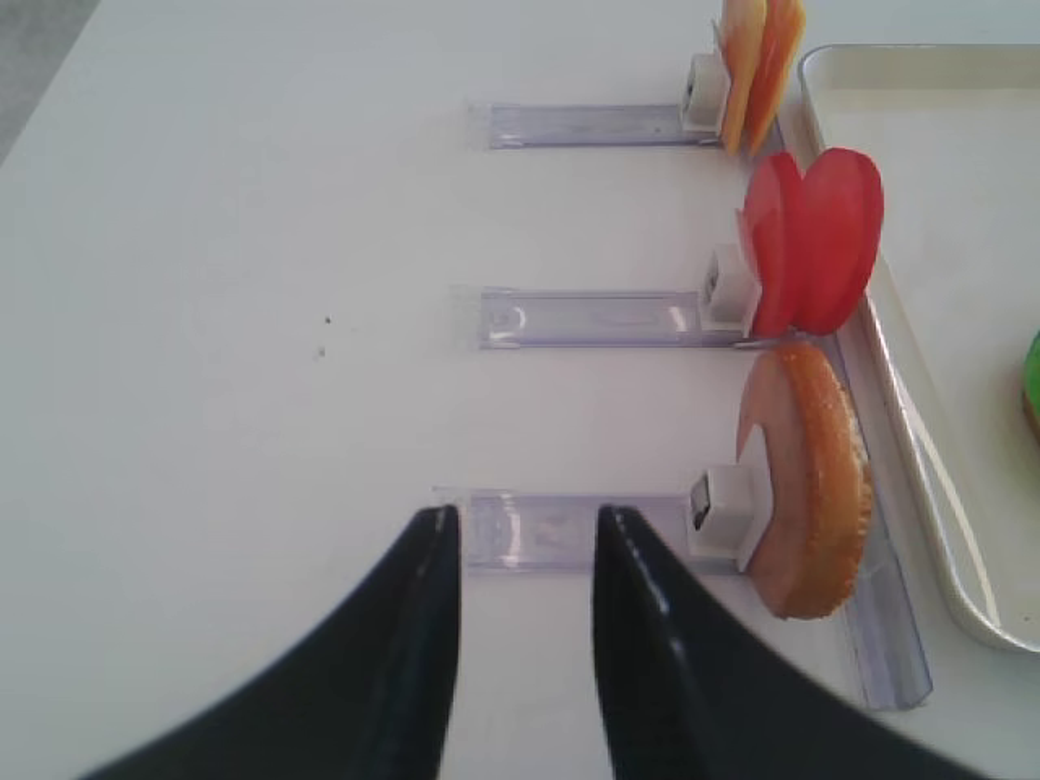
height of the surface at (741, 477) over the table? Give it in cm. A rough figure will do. 4 cm.
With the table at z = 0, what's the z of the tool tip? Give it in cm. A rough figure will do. 20 cm.
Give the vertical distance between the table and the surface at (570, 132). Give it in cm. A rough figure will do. 0 cm.
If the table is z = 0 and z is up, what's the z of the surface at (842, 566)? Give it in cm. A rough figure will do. 7 cm.
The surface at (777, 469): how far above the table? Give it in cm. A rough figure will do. 7 cm.
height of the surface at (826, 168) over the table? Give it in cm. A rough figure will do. 7 cm.
